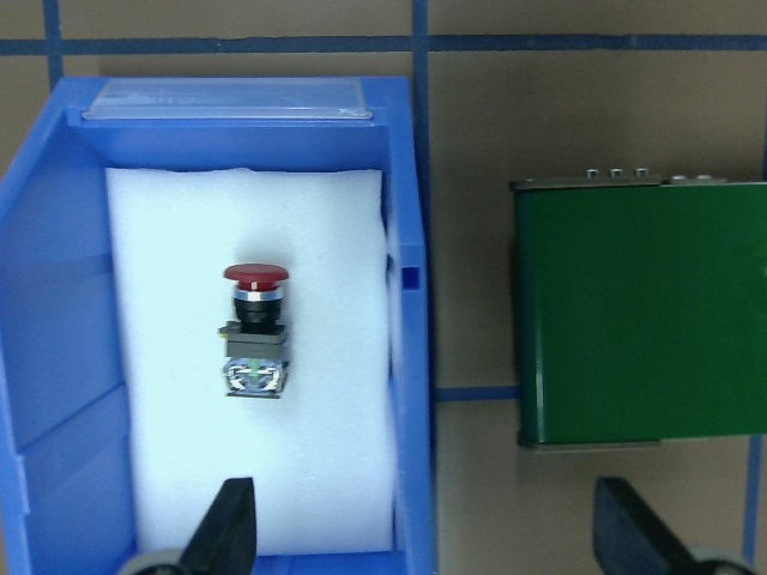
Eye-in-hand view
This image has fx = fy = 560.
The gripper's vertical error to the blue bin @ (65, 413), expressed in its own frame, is 2.5cm down.
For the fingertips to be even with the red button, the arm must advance 16.6cm.
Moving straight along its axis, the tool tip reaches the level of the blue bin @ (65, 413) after 13.5cm.
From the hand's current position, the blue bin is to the left.
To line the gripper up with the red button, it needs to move 9.1cm to the left.
